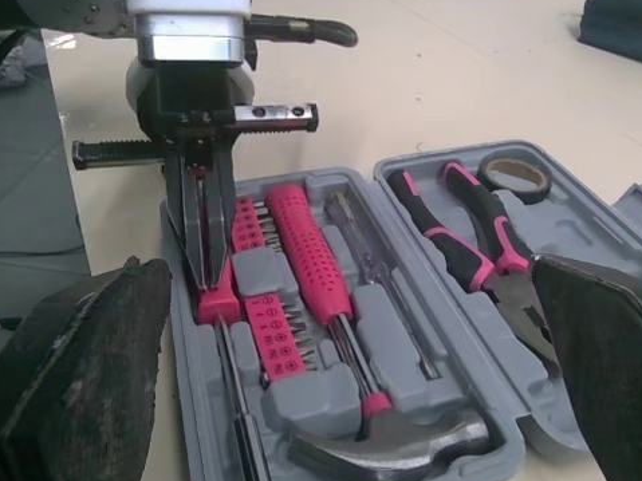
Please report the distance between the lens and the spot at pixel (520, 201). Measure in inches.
12.5 inches
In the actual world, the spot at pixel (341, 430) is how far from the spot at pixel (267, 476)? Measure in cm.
3.4 centimeters
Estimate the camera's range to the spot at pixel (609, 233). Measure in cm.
29.7 centimeters
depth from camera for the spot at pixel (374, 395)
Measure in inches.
8.4 inches
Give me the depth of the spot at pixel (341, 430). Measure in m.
0.209 meters
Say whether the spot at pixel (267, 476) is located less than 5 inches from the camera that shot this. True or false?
False
